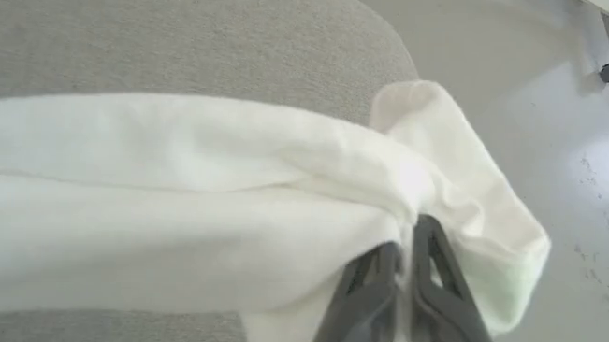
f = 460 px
Question: Which object lies further away from the lens, point (178, 88) or point (440, 12)?
Answer: point (440, 12)

Question: What depth would a depth sensor at the camera report for point (570, 245)?
Answer: 83.4 centimetres

Question: Depth reading at point (224, 45)?
Answer: 27.5 centimetres

Question: distance from camera to point (129, 78)?
Answer: 24.2 centimetres

Question: From where this photo was taken, how far away is point (562, 224)?
Answer: 84.5 centimetres

